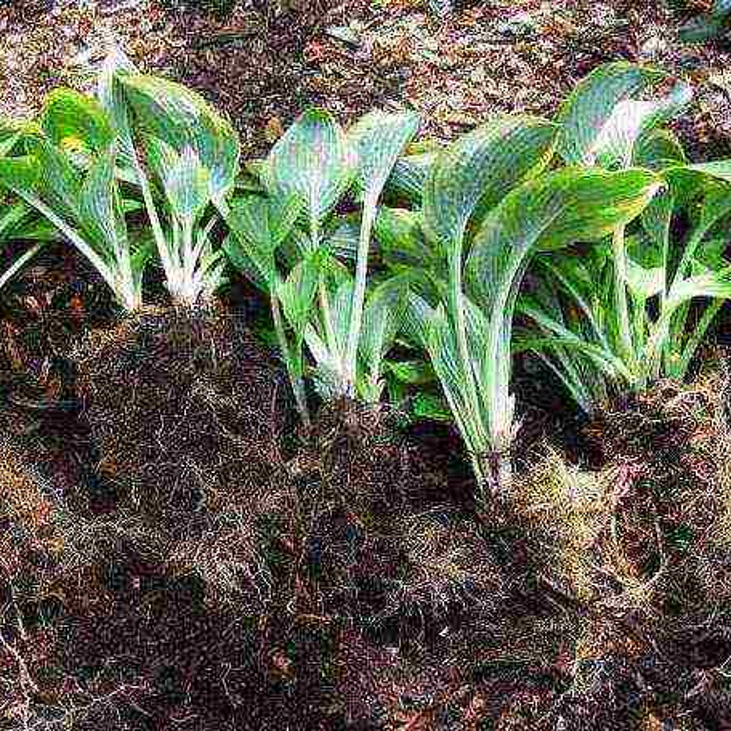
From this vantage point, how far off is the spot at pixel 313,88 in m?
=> Roughly 1.55 m
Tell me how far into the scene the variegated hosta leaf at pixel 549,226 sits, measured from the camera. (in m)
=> Roughly 1.26 m
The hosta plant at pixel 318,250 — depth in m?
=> Roughly 1.28 m
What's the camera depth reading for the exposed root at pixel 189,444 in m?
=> Roughly 1.27 m
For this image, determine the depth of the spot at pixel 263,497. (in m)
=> Roughly 1.24 m
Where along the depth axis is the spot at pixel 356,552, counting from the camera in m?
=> Roughly 1.23 m
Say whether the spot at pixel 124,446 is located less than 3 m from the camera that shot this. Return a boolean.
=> True
